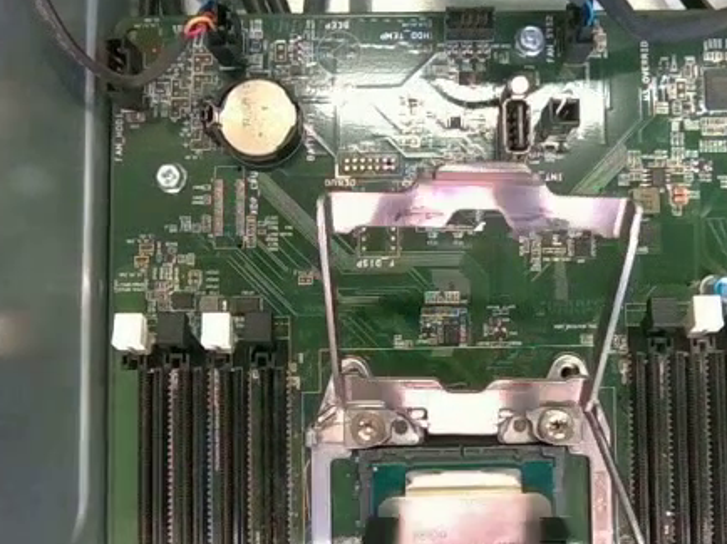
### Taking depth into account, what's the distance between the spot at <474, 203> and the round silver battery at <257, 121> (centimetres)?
~7.2 cm

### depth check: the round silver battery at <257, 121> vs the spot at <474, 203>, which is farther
the round silver battery

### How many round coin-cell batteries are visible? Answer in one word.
One

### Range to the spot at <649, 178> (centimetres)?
~16.8 cm

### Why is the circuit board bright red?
The circuit board is actually green, not red.

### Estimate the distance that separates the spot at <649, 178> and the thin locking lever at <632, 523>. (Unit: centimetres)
~8.9 cm

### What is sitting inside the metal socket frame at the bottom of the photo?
A CPU

